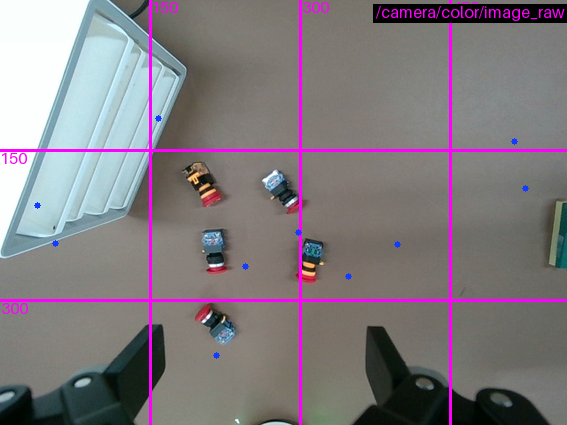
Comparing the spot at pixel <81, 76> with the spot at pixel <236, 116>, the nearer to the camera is the spot at pixel <81, 76>.
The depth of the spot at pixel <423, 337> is 672 millimeters.
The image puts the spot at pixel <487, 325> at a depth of 667 millimeters.
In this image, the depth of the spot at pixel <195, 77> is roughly 595 millimeters.
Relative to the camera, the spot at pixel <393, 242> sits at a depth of 641 millimeters.
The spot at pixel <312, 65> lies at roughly 590 millimeters from the camera.
